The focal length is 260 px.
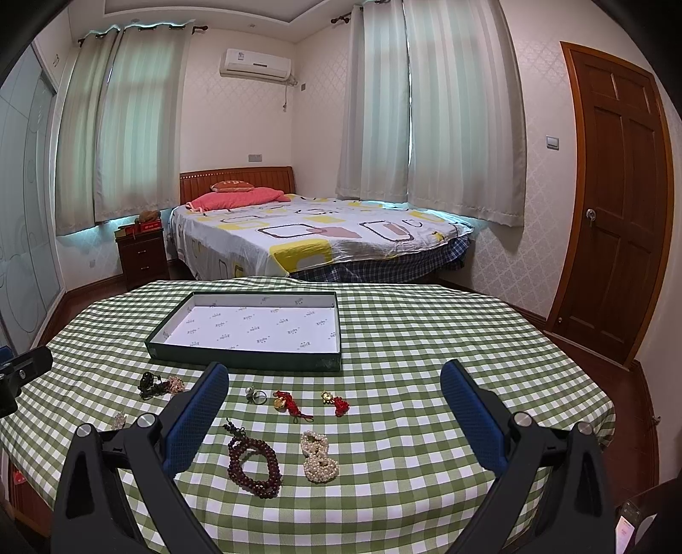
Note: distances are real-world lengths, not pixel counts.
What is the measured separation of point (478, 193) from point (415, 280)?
0.788 m

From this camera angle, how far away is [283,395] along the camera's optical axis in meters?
0.314

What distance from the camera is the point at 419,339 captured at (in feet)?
1.476

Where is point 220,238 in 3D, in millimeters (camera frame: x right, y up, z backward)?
(-483, 233, -1038)

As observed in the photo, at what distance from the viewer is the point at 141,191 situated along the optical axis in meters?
1.834

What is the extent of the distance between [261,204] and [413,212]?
1.358m

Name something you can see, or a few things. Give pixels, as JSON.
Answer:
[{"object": "pearl strand", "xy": [319, 456]}]

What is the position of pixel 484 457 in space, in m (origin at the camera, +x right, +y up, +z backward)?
(0.050, -0.054, -0.062)

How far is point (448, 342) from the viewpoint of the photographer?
0.438 meters

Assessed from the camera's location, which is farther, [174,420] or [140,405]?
[140,405]

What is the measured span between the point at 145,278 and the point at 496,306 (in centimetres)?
247.1

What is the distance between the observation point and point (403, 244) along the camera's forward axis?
1.145 meters

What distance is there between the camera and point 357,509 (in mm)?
179

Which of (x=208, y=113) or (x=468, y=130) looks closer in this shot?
(x=468, y=130)

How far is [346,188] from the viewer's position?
89.07 inches

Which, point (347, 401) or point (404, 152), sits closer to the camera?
point (347, 401)

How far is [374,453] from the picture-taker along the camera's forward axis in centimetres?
24.3

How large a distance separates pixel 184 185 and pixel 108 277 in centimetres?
120.9
